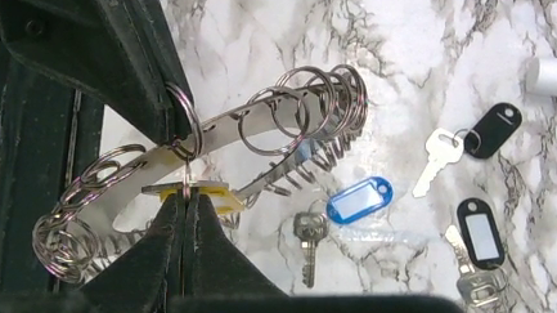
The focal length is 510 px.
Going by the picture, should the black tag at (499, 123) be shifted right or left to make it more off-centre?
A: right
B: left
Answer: A: right
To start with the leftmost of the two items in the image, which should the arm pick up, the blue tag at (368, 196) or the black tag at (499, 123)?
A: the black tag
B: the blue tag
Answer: B: the blue tag
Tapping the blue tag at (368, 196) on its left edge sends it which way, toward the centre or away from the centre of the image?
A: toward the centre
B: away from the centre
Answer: B: away from the centre
